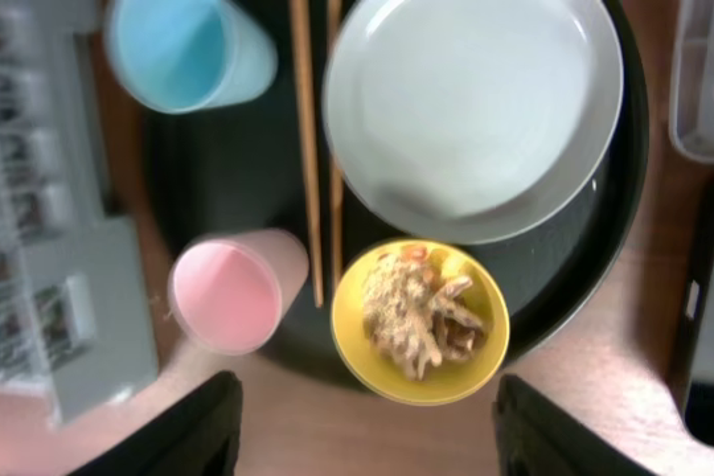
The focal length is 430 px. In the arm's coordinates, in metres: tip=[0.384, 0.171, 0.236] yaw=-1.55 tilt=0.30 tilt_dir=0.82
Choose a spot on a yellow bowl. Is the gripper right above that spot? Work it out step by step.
Yellow bowl: at (452, 381)
Where the gripper would land: (436, 217)
Offset right in the image ≈ 0.019 m
Offset up in the image ≈ -0.113 m
Image right, in the arm's axes = (cos(yaw), sin(yaw)) = (cos(-1.55), sin(-1.55)) = (0.021, -1.000)
Image up, in the arm's axes = (-sin(yaw), cos(yaw)) = (1.000, 0.021)
Move = offset right × image right + offset up × image up = 0.019 × (0.021, -1.000) + (-0.113) × (1.000, 0.021) = (-0.113, -0.021) m
New position = tip + move = (0.384, 0.171) + (-0.113, -0.021) = (0.271, 0.150) m
Distance to move = √((-0.113)² + (-0.021)²) = 0.115 m
Lined up (within 0.02 m)? 0.115 ≥ 0.02, so no
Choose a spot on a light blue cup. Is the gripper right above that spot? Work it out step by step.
Light blue cup: at (191, 50)
Where the gripper would land: (436, 217)
Offset right in the image ≈ -0.157 m
Offset up in the image ≈ 0.111 m
Image right, in the arm's axes = (cos(yaw), sin(yaw)) = (cos(-1.55), sin(-1.55)) = (0.021, -1.000)
Image up, in the arm's axes = (-sin(yaw), cos(yaw)) = (1.000, 0.021)
Move = offset right × image right + offset up × image up = -0.157 × (0.021, -1.000) + 0.111 × (1.000, 0.021) = (0.108, 0.159) m
New position = tip + move = (0.384, 0.171) + (0.108, 0.159) = (0.492, 0.330) m
Distance to move = √(0.108² + 0.159²) = 0.192 m
Lined up (within 0.02 m)? 0.192 ≥ 0.02, so no
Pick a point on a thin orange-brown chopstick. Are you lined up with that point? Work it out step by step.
Thin orange-brown chopstick: at (299, 52)
Where the gripper would land: (436, 217)
Offset right in the image ≈ -0.103 m
Offset up in the image ≈ 0.117 m
Image right, in the arm's axes = (cos(yaw), sin(yaw)) = (cos(-1.55), sin(-1.55)) = (0.021, -1.000)
Image up, in the arm's axes = (-sin(yaw), cos(yaw)) = (1.000, 0.021)
Move = offset right × image right + offset up × image up = -0.103 × (0.021, -1.000) + 0.117 × (1.000, 0.021) = (0.115, 0.105) m
New position = tip + move = (0.384, 0.171) + (0.115, 0.105) = (0.499, 0.276) m
Distance to move = √(0.115² + 0.105²) = 0.156 m
Lined up (within 0.02 m)? 0.156 ≥ 0.02, so no
